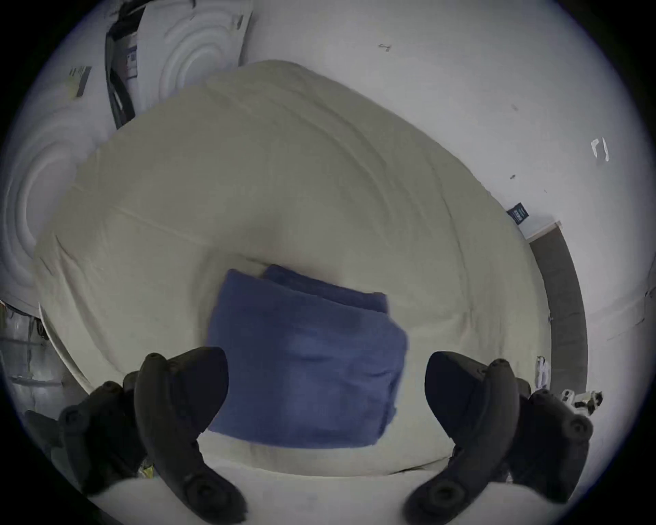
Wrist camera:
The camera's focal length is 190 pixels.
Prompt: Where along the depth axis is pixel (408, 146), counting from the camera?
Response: Estimated at 51.0 centimetres.

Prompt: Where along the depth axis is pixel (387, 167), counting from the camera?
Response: Estimated at 39.4 centimetres.

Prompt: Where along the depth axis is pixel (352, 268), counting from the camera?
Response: Estimated at 26.2 centimetres.

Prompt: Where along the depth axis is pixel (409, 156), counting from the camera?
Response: Estimated at 47.5 centimetres.

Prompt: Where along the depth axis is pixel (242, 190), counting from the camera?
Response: Estimated at 24.2 centimetres.

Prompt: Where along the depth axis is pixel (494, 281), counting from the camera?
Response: Estimated at 42.7 centimetres.

